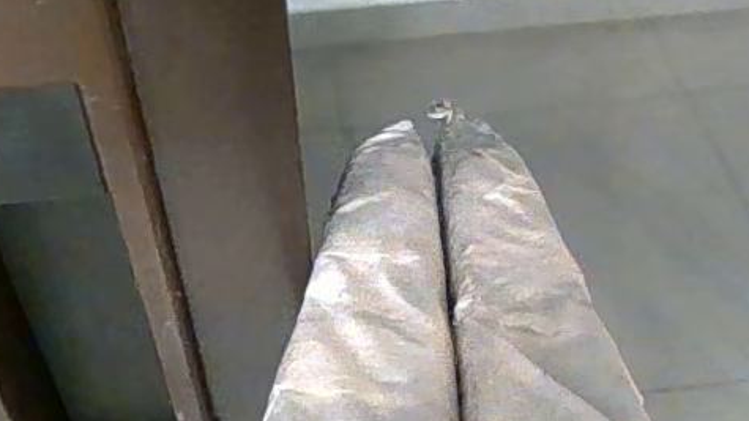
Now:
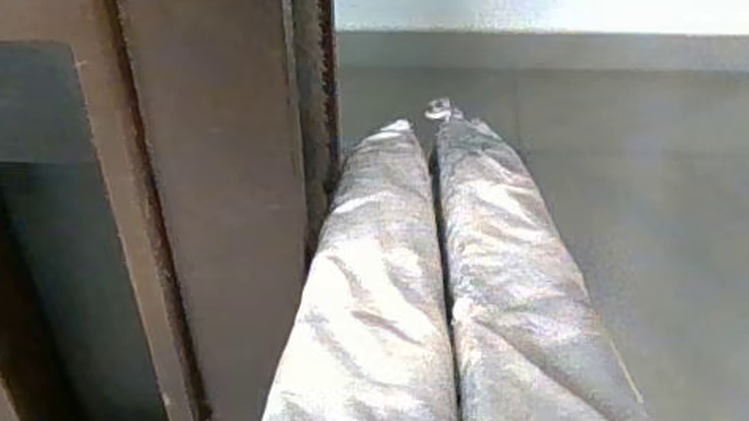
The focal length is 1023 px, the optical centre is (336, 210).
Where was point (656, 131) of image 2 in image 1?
[476, 92]
